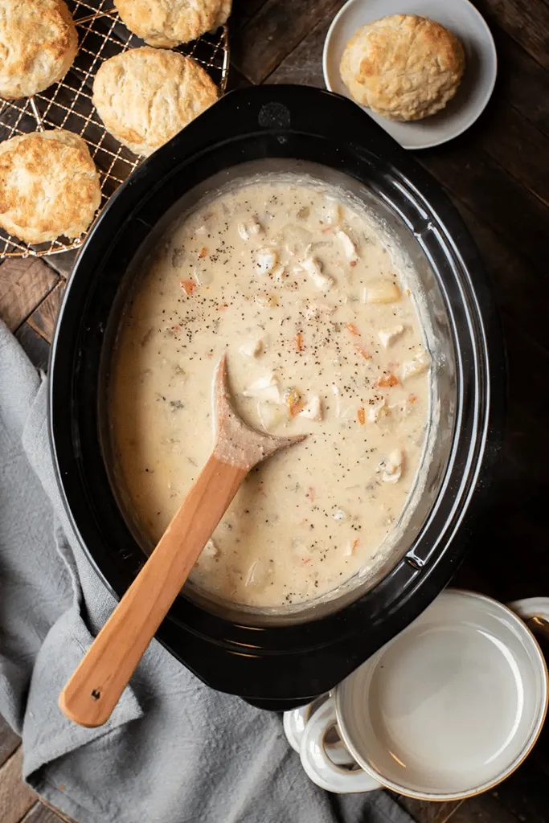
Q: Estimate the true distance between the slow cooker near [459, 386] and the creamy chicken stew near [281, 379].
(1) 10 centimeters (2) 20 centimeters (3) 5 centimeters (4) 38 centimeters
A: (1) 10 centimeters
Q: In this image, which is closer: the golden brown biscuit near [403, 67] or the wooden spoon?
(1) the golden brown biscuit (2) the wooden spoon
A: (2) the wooden spoon
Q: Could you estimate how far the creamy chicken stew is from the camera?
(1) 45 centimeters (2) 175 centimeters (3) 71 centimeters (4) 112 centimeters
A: (3) 71 centimeters
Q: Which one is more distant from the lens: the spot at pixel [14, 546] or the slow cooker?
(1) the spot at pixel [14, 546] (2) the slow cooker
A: (1) the spot at pixel [14, 546]
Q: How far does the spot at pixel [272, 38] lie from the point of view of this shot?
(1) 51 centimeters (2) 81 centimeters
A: (2) 81 centimeters
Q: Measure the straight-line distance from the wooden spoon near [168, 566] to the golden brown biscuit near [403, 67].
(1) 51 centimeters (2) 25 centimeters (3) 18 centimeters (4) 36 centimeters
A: (4) 36 centimeters
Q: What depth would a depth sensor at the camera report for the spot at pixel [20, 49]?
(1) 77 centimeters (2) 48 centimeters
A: (1) 77 centimeters
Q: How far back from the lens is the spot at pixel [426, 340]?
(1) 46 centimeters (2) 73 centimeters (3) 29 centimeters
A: (2) 73 centimeters
